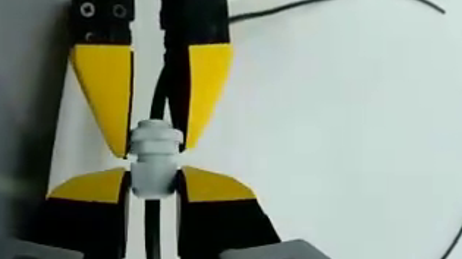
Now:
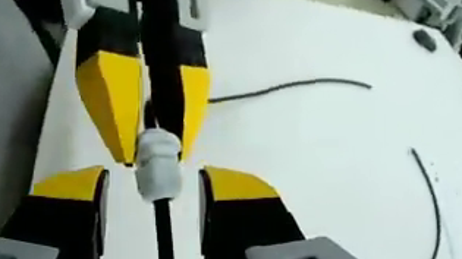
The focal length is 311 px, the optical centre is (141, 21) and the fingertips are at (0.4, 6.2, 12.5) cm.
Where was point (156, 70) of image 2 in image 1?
[171, 39]
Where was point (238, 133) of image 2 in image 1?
[287, 52]
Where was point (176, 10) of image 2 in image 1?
out of view
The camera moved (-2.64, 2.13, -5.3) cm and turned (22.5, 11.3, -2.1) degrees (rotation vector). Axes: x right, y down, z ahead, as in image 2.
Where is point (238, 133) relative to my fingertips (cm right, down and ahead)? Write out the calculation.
Same point in image 1: (287, 52)
Lens distortion: too large to triangulate
Estimated depth ≈ 35.2 cm
Right of the camera ≈ 11.9 cm
Down from the camera ≈ 13.9 cm
Offset = (right, down, depth) - fingertips = (11.9, 13.9, 35.2) - (0.4, 6.2, 12.5) = (11.5, 7.7, 22.7) cm
Between the fingers? no
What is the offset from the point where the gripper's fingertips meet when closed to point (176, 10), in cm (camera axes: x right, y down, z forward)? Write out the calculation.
Same point in image 1: out of view, so can't triangulate
Estimated depth ≈ 16.1 cm
Right of the camera = (x - centre x) · depth / focal length = (176 - 141) · 16.1 / 311 = 1.8 cm
Down from the camera = (y - centre y) · depth / focal length = (10 - 21) · 16.1 / 311 = -0.6 cm
Offset = (right, down, depth) - fingertips = (1.8, -0.6, 16.1) - (0.4, 6.2, 12.5) = (1.4, -6.8, 3.6) cm
Between the fingers? no
